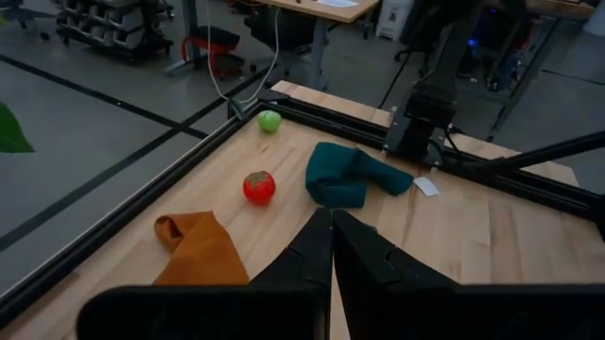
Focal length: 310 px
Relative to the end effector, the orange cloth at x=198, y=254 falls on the left.
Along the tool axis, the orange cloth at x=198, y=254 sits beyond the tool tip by 0.22 m.
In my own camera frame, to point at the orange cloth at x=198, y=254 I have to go down.
